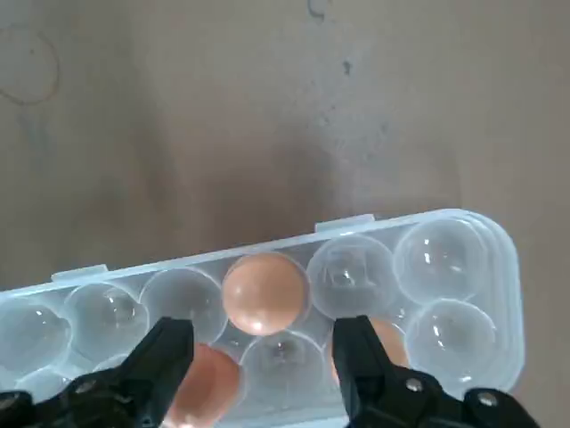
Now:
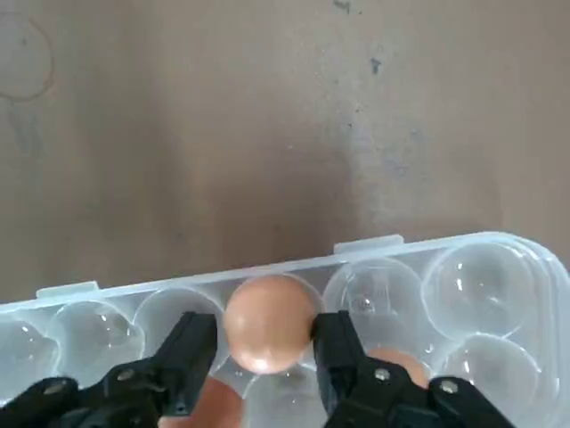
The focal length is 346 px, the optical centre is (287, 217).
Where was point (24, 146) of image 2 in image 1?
[33, 146]
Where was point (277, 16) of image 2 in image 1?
[259, 25]
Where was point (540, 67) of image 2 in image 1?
[488, 66]
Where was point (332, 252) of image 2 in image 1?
[314, 231]
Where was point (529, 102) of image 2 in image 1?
[481, 97]
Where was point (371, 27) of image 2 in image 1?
[343, 33]
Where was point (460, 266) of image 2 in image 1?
[426, 241]
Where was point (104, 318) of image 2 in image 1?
[111, 300]
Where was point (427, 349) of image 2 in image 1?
[400, 315]
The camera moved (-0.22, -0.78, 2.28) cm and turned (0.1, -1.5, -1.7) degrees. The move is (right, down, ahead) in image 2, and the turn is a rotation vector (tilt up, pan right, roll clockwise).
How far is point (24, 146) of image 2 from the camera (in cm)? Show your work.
In image 1: (33, 146)
Lens distortion: small
Without the rotation = (33, 146) rotated by (-0.1, 1.5, 1.7) degrees = (49, 141)
Parallax in x = 49 - 24 = 25 px
Pixels from centre = 49 - 287 = -238 px
Depth = (focal length × move right - pixels from centre × move ahead) / parallax = (346 × (-0.22) - (-238) × 2.28) / 25 = (-76.12 - (-542.64)) / 25 = 466.52 / 25 = 18.7 cm
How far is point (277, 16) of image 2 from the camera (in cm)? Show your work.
In image 1: (259, 25)
Lens distortion: small
Without the rotation = (259, 25) rotated by (-0.1, 1.5, 1.7) degrees = (274, 25)
Parallax in y = 25 - 16 = 9 px, too small to triangulate
Depth ≈ 17.0 cm
